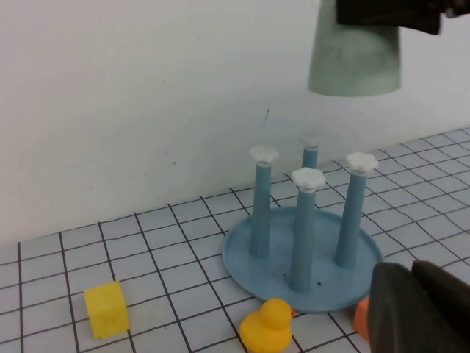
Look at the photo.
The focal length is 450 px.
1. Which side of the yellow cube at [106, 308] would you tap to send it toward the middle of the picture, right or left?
left
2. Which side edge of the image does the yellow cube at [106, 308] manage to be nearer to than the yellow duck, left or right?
left
